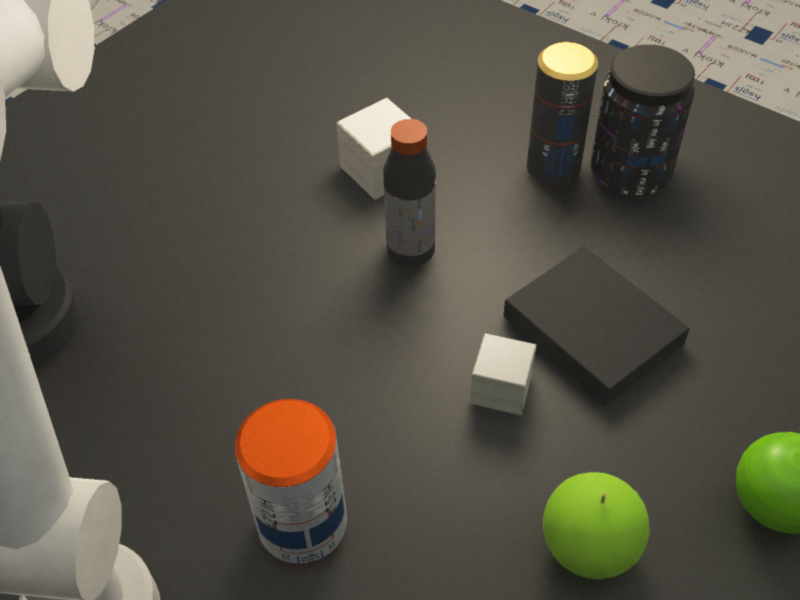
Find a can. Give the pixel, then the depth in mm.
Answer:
(561, 113), 877 mm

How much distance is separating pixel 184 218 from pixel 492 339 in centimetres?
33.7

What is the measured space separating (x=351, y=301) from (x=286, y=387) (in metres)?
0.10

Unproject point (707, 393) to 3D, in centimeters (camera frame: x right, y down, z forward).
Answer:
(25.0, 7.6, 79.3)

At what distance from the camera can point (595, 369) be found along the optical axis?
0.78 metres

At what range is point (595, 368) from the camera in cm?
78.1

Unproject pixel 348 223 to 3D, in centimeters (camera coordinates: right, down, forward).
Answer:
(-4.9, -7.3, 92.4)

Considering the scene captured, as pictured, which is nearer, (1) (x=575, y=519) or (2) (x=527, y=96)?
(1) (x=575, y=519)

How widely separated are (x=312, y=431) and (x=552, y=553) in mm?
194

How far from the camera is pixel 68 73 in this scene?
613mm

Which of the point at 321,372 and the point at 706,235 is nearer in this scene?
the point at 321,372

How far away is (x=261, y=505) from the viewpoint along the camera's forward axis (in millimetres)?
645

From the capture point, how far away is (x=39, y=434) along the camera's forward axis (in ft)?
1.69

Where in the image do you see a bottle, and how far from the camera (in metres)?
[409,195], 0.818 metres

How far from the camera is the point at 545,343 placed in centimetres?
81.2

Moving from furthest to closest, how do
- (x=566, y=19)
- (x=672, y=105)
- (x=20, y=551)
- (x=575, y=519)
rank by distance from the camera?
(x=566, y=19), (x=672, y=105), (x=575, y=519), (x=20, y=551)

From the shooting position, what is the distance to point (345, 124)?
3.033 feet

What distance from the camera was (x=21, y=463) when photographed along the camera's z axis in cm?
51.0

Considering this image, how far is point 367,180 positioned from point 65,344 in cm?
31.3
